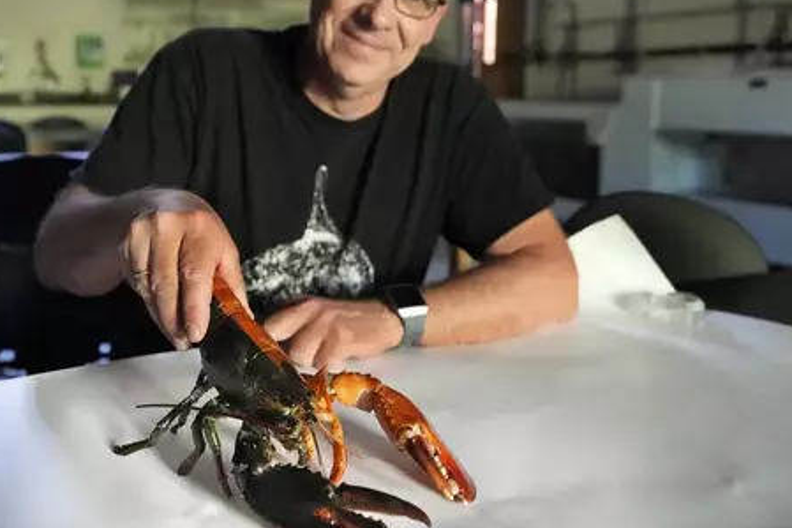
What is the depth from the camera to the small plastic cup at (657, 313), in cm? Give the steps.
Opposite edges: (615, 297), (704, 320)
True size across the line of sight ≈ 11.5 cm
Size in pixels = √((704 − 615)² + (320 − 297)²) = 92 px
Focal length ≈ 920 px
Depth = focal length × true size / size in pixels = 920 × 11.5 / 92 = 115.0 cm
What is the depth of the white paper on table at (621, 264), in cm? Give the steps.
Opposite edges: (579, 310), (668, 278)
True size across the line of sight ≈ 13.0 cm
Size in pixels = √((668 − 579)² + (310 − 278)²) = 95 px
Depth = focal length × true size / size in pixels = 920 × 13.0 / 95 = 125.9 cm
